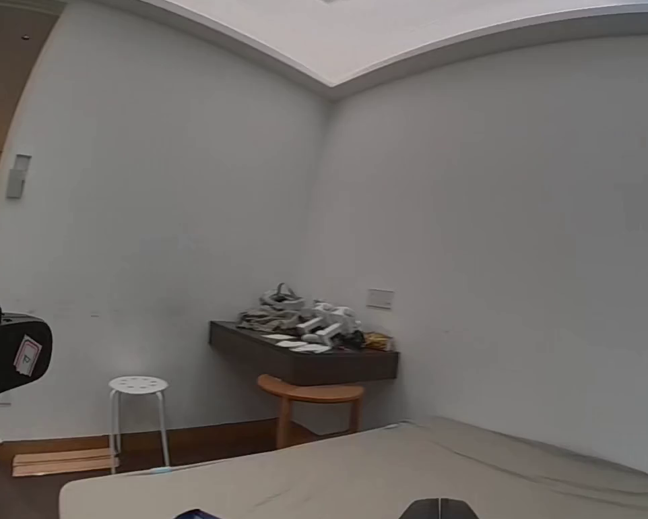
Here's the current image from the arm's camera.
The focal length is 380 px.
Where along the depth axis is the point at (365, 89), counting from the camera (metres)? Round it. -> 2.5 m
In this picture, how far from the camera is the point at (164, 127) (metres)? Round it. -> 2.0 m
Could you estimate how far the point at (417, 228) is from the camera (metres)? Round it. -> 1.9 m
